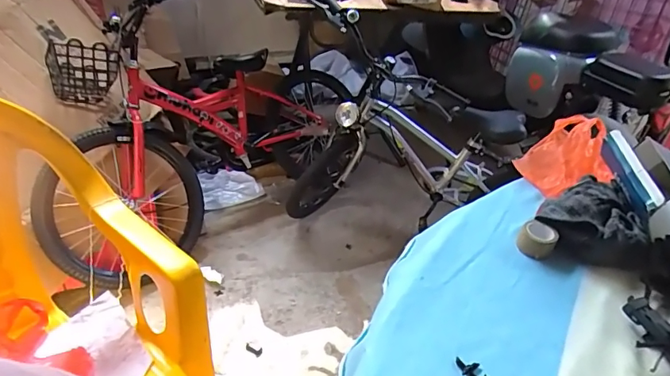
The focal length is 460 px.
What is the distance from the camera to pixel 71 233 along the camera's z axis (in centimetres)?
134.5

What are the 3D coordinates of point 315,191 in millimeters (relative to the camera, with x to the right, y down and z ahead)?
(-76, 14, 1811)

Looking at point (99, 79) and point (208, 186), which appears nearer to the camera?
point (99, 79)

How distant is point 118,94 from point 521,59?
5.410 feet

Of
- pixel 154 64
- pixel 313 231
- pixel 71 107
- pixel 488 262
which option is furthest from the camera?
pixel 154 64

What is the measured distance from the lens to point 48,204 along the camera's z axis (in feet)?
4.363

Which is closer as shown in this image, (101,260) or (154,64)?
(101,260)

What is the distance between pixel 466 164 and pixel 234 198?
0.955 metres

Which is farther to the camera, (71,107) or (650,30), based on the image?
(650,30)

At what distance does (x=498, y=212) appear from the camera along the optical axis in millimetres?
568

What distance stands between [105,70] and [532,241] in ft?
4.677

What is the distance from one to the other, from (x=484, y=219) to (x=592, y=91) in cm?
156.2

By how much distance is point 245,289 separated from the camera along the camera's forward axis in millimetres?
1545

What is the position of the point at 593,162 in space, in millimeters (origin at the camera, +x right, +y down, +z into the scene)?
(355, -35, 634)

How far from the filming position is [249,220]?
1846mm

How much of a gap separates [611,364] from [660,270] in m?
0.134

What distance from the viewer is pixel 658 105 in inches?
64.49

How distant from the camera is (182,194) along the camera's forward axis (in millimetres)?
1645

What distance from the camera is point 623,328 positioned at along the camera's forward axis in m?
0.432

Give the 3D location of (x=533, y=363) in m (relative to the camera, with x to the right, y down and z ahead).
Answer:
(0.172, 0.152, 0.399)

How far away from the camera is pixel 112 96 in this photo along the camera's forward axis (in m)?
1.536

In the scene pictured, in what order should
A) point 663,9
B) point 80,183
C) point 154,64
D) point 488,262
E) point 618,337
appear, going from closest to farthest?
point 618,337
point 488,262
point 80,183
point 154,64
point 663,9

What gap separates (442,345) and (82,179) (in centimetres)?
74.8
